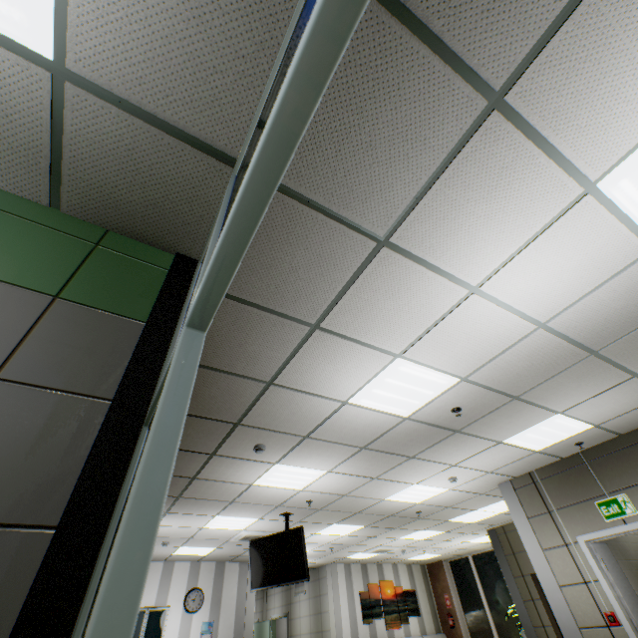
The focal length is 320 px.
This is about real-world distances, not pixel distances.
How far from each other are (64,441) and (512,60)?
2734 mm

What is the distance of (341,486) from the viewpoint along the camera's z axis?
20.0 feet

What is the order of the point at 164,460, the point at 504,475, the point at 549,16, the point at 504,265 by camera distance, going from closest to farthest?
the point at 164,460 < the point at 549,16 < the point at 504,265 < the point at 504,475

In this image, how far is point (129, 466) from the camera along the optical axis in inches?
51.5

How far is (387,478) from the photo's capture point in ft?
19.5

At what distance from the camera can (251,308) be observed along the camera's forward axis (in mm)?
2709

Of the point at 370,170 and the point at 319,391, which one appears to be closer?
the point at 370,170

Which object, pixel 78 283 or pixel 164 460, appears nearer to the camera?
pixel 164 460

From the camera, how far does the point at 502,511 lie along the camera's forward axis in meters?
8.38

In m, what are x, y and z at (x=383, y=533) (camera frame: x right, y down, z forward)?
(1.86, 6.21, 9.22)

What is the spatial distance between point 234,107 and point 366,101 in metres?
0.70

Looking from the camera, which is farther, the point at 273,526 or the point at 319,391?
the point at 273,526

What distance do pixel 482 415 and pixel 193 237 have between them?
4.26m

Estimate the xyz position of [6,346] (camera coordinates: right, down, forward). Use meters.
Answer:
(-1.36, 0.12, 1.39)

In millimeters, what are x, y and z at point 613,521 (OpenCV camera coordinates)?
(4610, 3175, 4992)

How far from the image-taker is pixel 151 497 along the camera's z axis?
669 mm

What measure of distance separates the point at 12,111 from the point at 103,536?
2.07 m

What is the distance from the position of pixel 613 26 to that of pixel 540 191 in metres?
0.82

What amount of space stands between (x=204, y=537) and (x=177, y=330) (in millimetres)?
8582

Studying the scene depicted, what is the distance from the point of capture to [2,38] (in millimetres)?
1455

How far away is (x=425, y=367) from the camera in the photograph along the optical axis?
138 inches

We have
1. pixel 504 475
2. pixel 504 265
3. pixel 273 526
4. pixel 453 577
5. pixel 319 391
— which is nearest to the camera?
pixel 504 265

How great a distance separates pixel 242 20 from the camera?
4.79 ft
